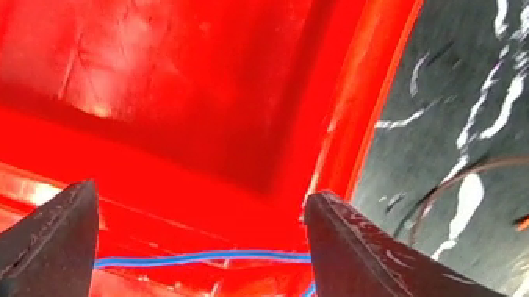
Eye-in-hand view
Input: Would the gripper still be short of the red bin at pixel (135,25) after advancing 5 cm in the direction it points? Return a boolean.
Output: true
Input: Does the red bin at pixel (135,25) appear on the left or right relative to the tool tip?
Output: left
